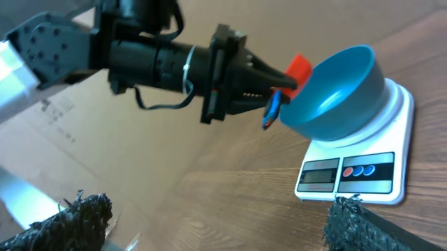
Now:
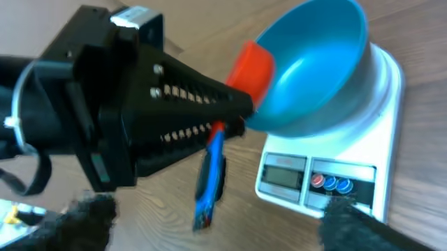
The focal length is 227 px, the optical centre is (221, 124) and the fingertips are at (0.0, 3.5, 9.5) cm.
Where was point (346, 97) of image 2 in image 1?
[364, 100]
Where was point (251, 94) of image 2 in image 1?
[296, 79]
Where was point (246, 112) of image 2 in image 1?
[293, 86]
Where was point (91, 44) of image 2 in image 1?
[230, 36]
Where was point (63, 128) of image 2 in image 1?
[209, 72]
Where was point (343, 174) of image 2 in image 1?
[369, 162]
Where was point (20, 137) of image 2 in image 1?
[185, 75]
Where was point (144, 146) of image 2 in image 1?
[240, 92]
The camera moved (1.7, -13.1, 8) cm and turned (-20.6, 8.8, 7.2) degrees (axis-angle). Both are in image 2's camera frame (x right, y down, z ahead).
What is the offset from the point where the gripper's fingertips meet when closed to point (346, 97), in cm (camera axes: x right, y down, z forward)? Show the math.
In image 1: (364, 100)
Lens distortion: small
With the camera's turn undone = (364, 100) rotated by (20.6, -8.8, -7.2) degrees = (323, -1)
Shift in y = -1 - 97 = -98 px
Pixels from centre = -1 - 124 = -125 px
Depth = (focal length * move down - pixels from centre * move ahead) / shift = (227 * (-13.1) - (-125) * 8) / (-98) = (-2973.7 - (-1000)) / (-98) = -1973.7 / (-98) = 20.1 cm
Right of the camera = (x - centre x) * depth / focal length = (346 - 221) * 20.1 / 227 = 11.1 cm
Down from the camera = (y - centre y) * depth / focal length = (97 - 124) * 20.1 / 227 = -2.4 cm
Offset = (right, down, depth) - fingertips = (11.1, -2.4, 20.1) - (0.0, 3.5, 9.5) = (11.1, -5.9, 10.6) cm
Between the fingers? no
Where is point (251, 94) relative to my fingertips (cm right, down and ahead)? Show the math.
In image 1: (296, 79)
Lens distortion: small
With the camera's turn undone = (296, 79) rotated by (20.6, -8.8, -7.2) degrees = (255, -21)
Shift in y = -21 - 94 = -115 px
Pixels from centre = -21 - 124 = -145 px
Depth = (focal length * move down - pixels from centre * move ahead) / shift = (227 * (-13.1) - (-145) * 8) / (-115) = (-2973.7 - (-1160)) / (-115) = -1813.7 / (-115) = 15.8 cm
Right of the camera = (x - centre x) * depth / focal length = (251 - 221) * 15.8 / 227 = 2.1 cm
Down from the camera = (y - centre y) * depth / focal length = (94 - 124) * 15.8 / 227 = -2.1 cm
Offset = (right, down, depth) - fingertips = (2.1, -2.1, 15.8) - (0.0, 3.5, 9.5) = (2.1, -5.6, 6.3) cm
Between the fingers? no
